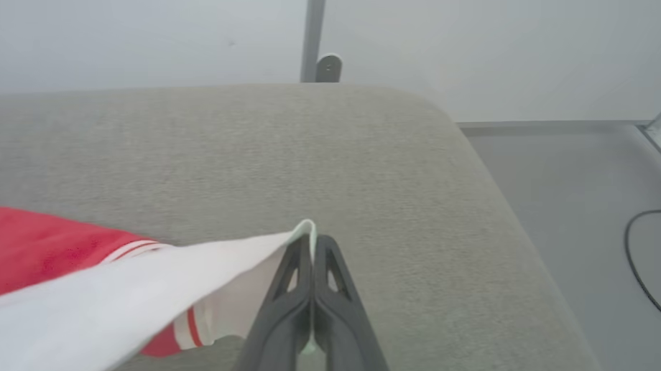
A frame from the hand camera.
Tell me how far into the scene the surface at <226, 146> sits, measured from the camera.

Roughly 297 millimeters.

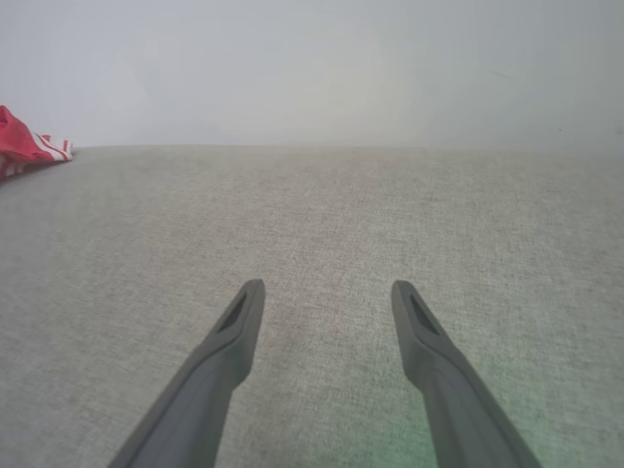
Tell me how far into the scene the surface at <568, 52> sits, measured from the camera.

Roughly 346 millimeters.

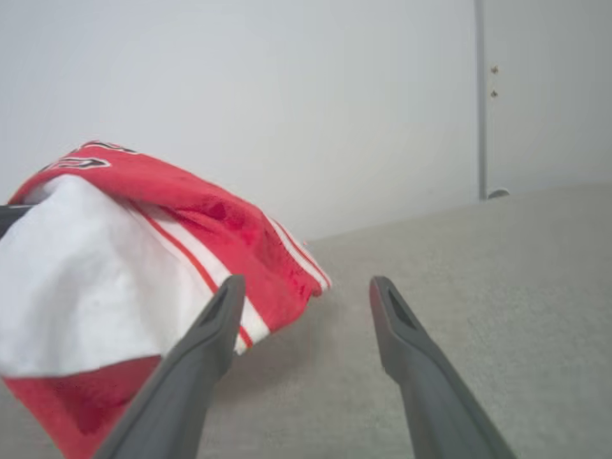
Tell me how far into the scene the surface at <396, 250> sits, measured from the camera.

Roughly 332 millimeters.

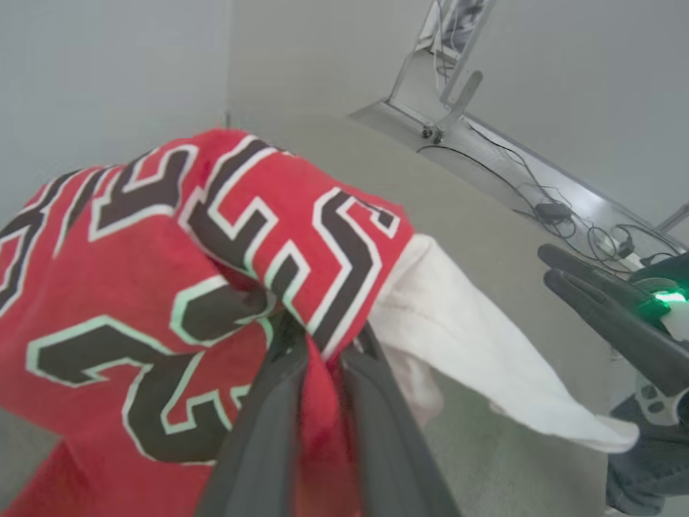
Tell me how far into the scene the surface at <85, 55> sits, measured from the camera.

Roughly 355 millimeters.

